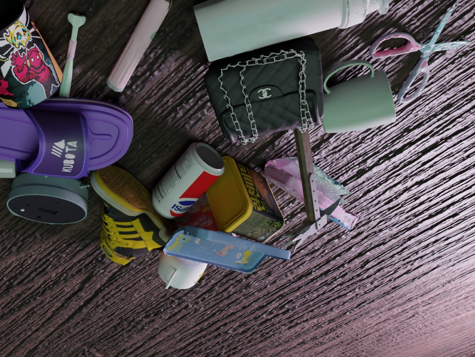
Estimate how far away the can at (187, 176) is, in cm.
76.7
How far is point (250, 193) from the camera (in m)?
0.75
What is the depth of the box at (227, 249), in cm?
79.5
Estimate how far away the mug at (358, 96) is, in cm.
69.4
